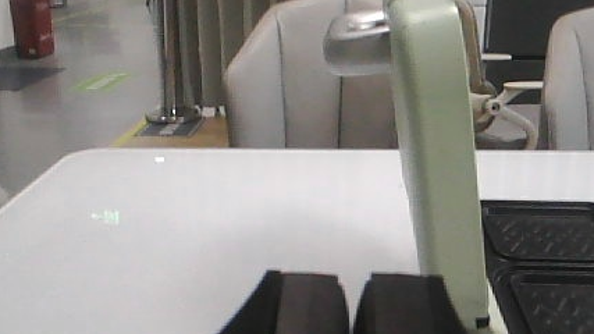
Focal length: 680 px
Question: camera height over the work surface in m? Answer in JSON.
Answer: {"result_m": 0.272}

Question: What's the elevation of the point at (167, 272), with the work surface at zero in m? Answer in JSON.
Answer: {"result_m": 0.000}

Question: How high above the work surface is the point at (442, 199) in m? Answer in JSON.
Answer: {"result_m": 0.155}

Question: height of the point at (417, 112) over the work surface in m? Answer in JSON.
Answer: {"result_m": 0.197}

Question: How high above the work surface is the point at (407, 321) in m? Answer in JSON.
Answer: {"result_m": 0.220}

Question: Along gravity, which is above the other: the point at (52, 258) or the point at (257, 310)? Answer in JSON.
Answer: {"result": "point at (257, 310)"}

